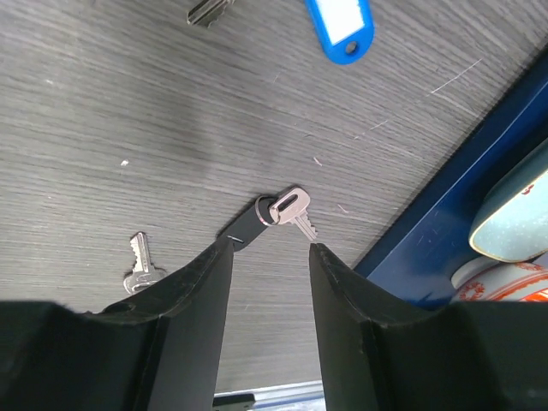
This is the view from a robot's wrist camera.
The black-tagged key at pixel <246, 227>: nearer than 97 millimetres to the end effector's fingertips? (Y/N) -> Y
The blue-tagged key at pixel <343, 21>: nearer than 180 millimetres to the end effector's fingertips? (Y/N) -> Y
